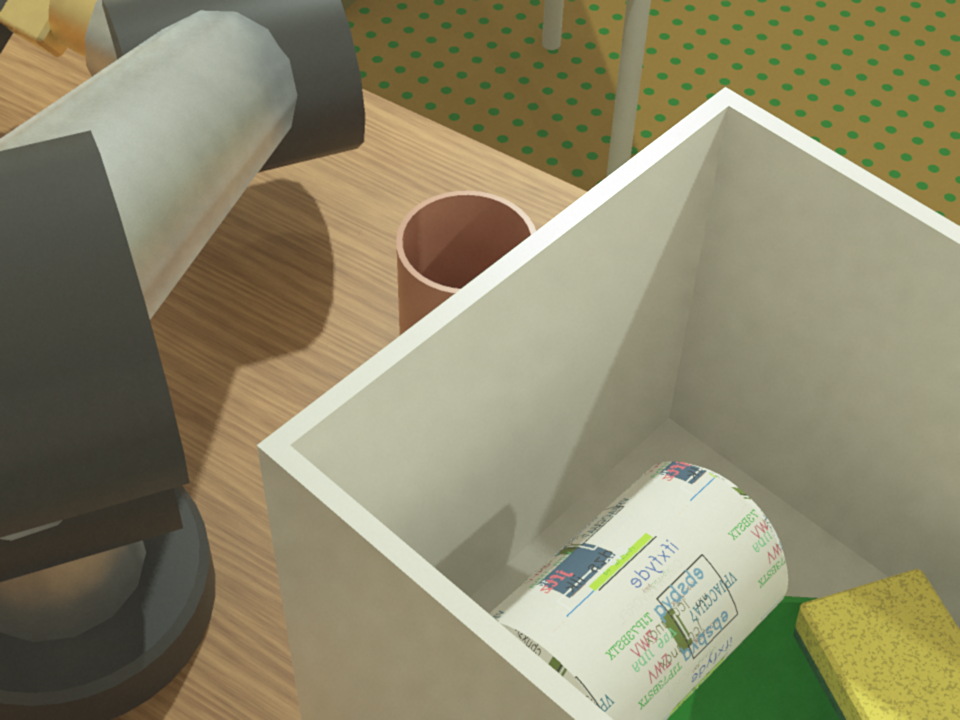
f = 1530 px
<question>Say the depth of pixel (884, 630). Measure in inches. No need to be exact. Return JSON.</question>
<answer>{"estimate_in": 25}</answer>
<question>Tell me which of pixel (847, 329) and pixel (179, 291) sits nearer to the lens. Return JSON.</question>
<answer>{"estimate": "pixel (847, 329)"}</answer>
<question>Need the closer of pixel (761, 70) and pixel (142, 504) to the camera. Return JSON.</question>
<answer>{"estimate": "pixel (142, 504)"}</answer>
